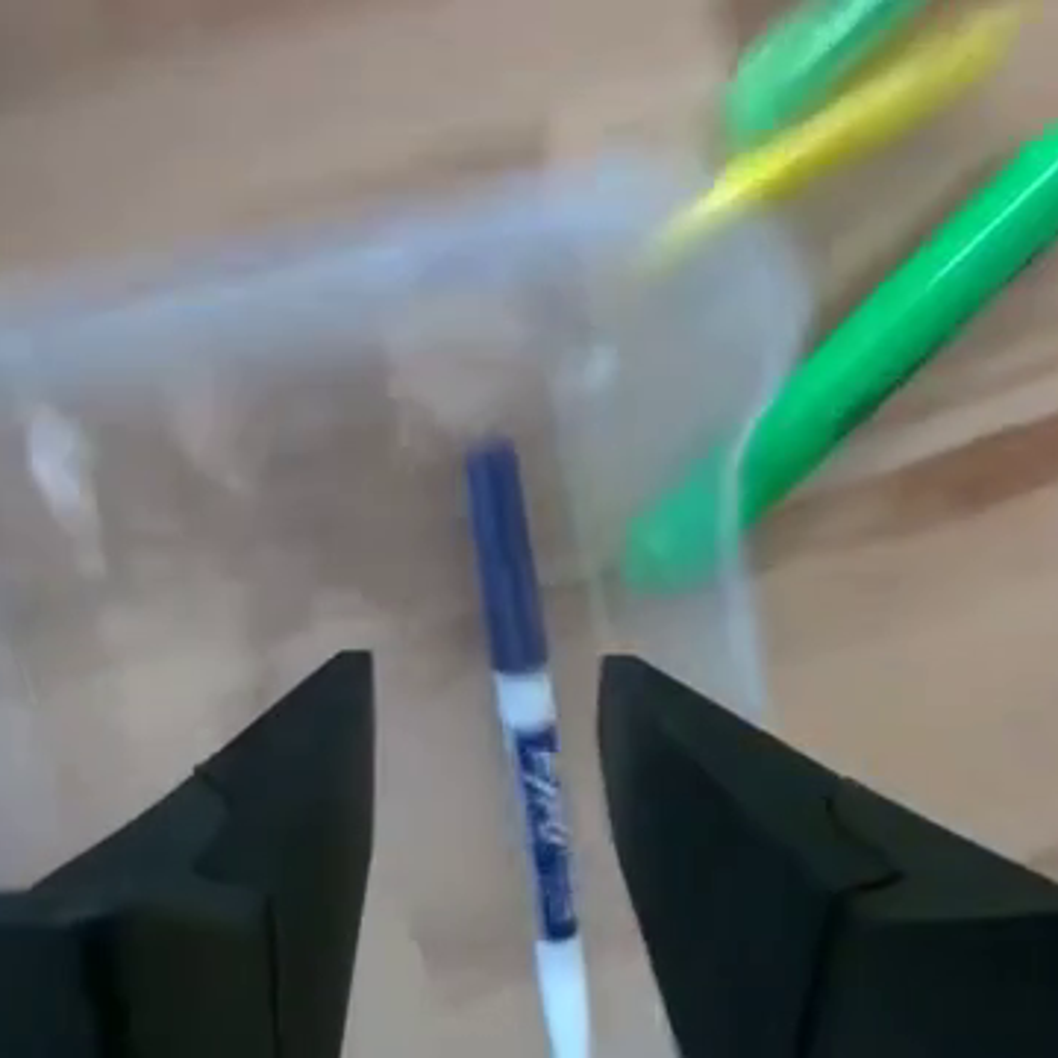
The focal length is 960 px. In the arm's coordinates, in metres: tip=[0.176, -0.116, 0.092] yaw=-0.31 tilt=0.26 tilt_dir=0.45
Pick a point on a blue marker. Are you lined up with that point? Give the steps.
Blue marker: at (512, 706)
Where the gripper would land: (377, 554)
Gap right in the image ~ 0.030 m
Gap up in the image ~ -0.035 m
Image right, in the arm's axes = (cos(yaw), sin(yaw)) = (cos(-0.31), sin(-0.31)) = (0.952, -0.305)
Image up, in the arm's axes = (-sin(yaw), cos(yaw)) = (0.305, 0.952)
Move = gap right * image right + gap up * image up = 0.030 * (0.952, -0.305) + (-0.035) * (0.305, 0.952) = (0.018, -0.042) m
Target = tip + move = (0.176, -0.116) + (0.018, -0.042) = (0.194, -0.158) m
Distance to move = sqrt(0.018**2 + (-0.042)**2) = 0.046 m
Lined up (within 0.02 m)? 0.046 >= 0.02, so no
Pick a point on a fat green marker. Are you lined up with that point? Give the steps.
Fat green marker: at (880, 339)
Where the gripper would land: (377, 554)
Gap right in the image ~ 0.099 m
Gap up in the image ~ 0.045 m
Image right, in the arm's axes = (cos(yaw), sin(yaw)) = (cos(-0.31), sin(-0.31)) = (0.952, -0.305)
Image up, in the arm's axes = (-sin(yaw), cos(yaw)) = (0.305, 0.952)
Move = gap right * image right + gap up * image up = 0.099 * (0.952, -0.305) + 0.045 * (0.305, 0.952) = (0.108, 0.013) m
Target = tip + move = (0.176, -0.116) + (0.108, 0.013) = (0.284, -0.103) m
Distance to move = sqrt(0.108**2 + 0.013**2) = 0.109 m
Lined up (within 0.02 m)? 0.109 >= 0.02, so no
